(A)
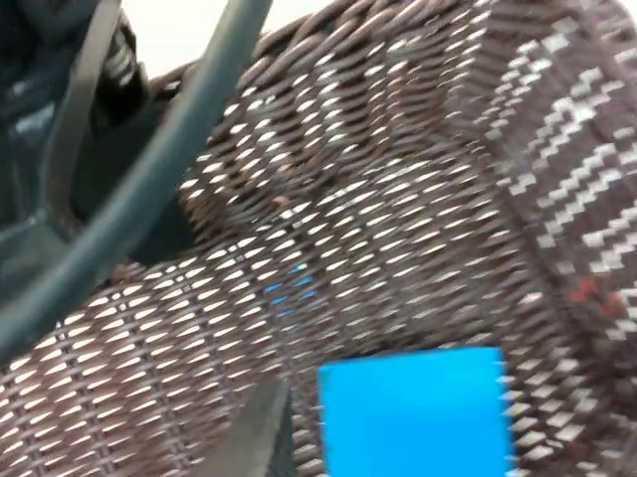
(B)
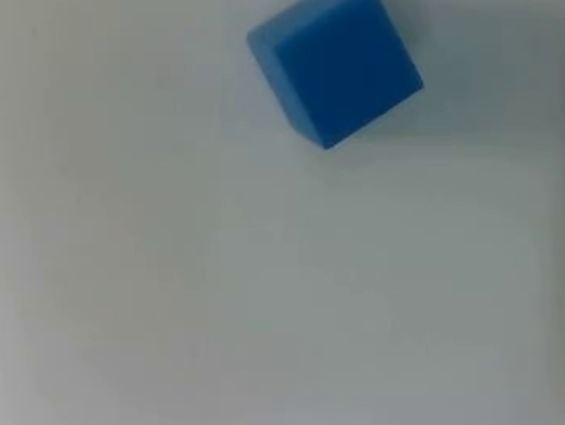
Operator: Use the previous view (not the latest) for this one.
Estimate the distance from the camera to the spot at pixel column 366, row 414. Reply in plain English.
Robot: That's 7.0 inches.
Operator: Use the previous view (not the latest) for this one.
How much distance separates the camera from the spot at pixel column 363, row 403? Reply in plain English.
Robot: Its depth is about 7.0 inches.
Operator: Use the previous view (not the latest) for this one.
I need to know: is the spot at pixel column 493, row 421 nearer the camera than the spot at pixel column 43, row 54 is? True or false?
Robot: false
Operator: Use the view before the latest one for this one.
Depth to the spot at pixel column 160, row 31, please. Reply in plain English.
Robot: Looks like 16.7 inches.
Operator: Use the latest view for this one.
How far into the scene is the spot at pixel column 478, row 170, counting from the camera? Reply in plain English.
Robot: The spot at pixel column 478, row 170 sits about 11.1 inches away.
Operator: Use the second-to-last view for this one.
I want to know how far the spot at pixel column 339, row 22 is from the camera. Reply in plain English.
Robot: About 8.1 inches.
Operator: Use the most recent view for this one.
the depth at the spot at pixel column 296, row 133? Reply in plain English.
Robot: 10.5 inches.
